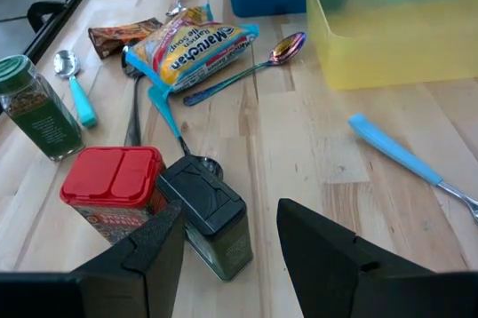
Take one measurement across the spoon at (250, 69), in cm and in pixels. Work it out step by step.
Real span ≈ 16.5 cm
Edge pixels: (191, 105), (304, 38)
Apparent span = sqrt((304 - 191)^2 + (105 - 38)^2) = 131 px
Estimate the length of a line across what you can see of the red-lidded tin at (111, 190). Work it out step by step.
Real span ≈ 6.7 cm
Edge pixels: (87, 219), (150, 147)
Apparent span = sqrt((150 - 87)^2 + (219 - 147)^2) = 96 px
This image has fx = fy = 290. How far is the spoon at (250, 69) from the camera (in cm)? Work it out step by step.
Depth = focal length * real span / apparent span = 290 * 16.5 / 131 = 36.5 cm
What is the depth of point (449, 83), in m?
0.30
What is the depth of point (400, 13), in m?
0.39
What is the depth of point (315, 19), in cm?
33.6
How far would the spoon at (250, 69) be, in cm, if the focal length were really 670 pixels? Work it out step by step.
Depth = focal length * real span / apparent span = 670 * 16.5 / 131 = 84.4 cm
